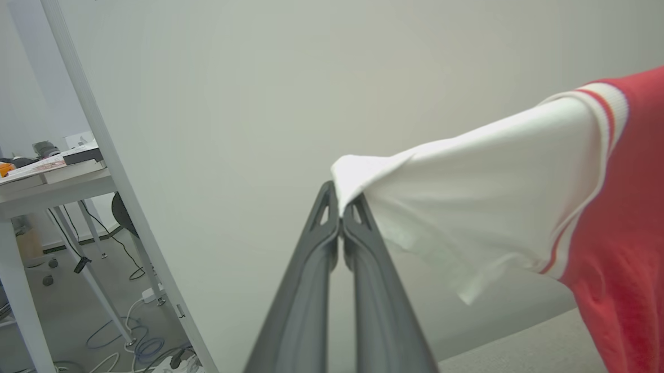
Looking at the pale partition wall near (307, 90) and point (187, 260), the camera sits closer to the pale partition wall near (307, 90).
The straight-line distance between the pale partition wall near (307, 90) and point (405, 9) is 20.3 cm.
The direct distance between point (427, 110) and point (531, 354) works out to 43.5 cm.
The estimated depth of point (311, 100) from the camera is 46.7 cm.
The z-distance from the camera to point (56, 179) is 57.2 cm.
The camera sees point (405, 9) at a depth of 42.2 cm.
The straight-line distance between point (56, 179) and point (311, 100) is 59.3 cm.
